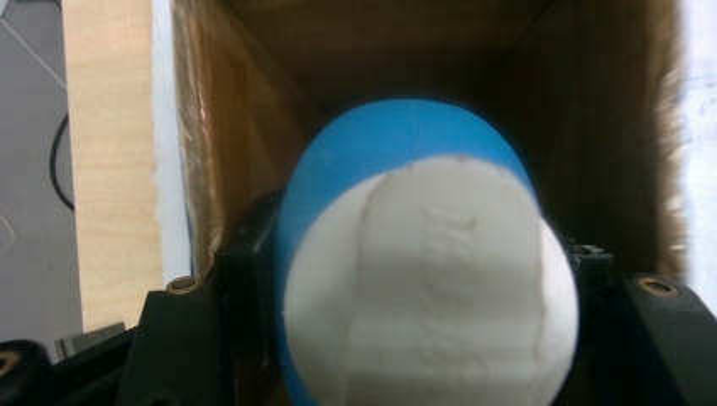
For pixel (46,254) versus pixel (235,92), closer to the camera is pixel (235,92).
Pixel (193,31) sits 0.08 m from the camera.
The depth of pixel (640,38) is 0.07 m.
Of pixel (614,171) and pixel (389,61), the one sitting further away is pixel (389,61).
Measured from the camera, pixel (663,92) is 0.07 m away.
